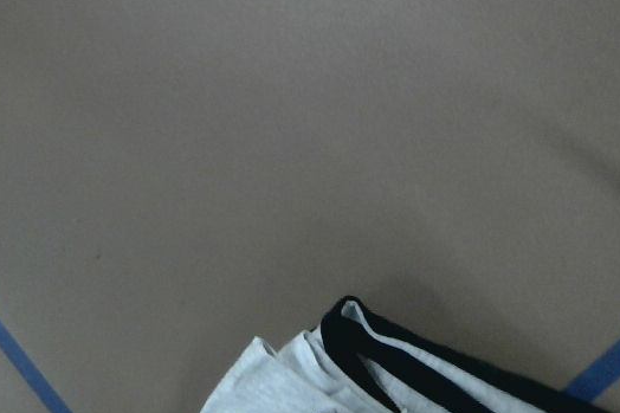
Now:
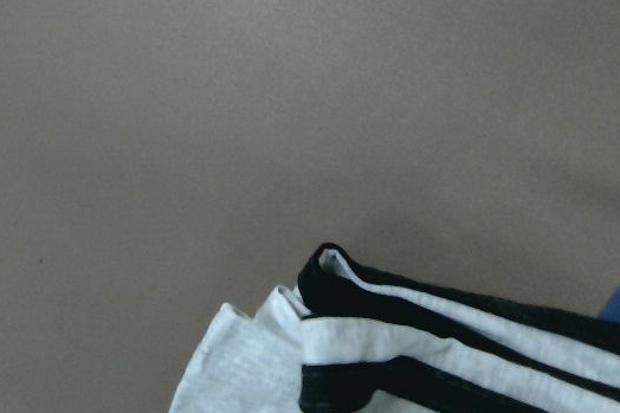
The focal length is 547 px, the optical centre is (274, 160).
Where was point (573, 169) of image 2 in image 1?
[564, 267]
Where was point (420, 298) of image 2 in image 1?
[419, 354]
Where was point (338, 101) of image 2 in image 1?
[376, 171]
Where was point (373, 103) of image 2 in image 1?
[405, 179]
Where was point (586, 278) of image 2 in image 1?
[558, 357]
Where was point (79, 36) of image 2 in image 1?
[156, 67]
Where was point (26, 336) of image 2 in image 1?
[81, 318]
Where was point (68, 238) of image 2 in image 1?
[126, 242]
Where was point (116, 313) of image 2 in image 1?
[161, 312]
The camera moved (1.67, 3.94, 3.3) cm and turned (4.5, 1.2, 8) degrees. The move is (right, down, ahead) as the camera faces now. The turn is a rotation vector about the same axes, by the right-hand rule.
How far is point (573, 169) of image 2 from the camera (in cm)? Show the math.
Same point in image 1: (564, 267)
Lens distortion: small
With the camera's turn undone = (564, 267) rotated by (-4.5, -1.2, -8) degrees = (569, 270)
Shift in y = 270 − 169 = 101 px
Pixels from centre = 270 − 160 = 110 px
Depth = (focal length × move down − pixels from centre × move ahead) / shift = (547 × 3.94 − 110 × 3.3) / 101 = (2155.18 − 363) / 101 = 1792.18 / 101 = 17.7 cm
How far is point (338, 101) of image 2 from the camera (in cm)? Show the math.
Same point in image 1: (376, 171)
Lens distortion: small
With the camera's turn undone = (376, 171) rotated by (-4.5, -1.2, -8) degrees = (368, 200)
Shift in y = 200 − 101 = 99 px
Pixels from centre = 200 − 160 = 40 px
Depth = (focal length × move down − pixels from centre × move ahead) / shift = (547 × 3.94 − 40 × 3.3) / 99 = (2155.18 − 132) / 99 = 2023.18 / 99 = 20.4 cm
